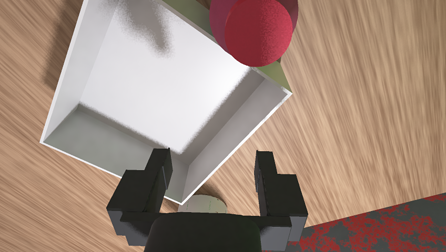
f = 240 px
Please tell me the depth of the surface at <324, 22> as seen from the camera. Roughly 0.210 m.
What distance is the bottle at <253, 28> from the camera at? Roughly 0.106 m.
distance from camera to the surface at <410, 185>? Roughly 0.324 m.
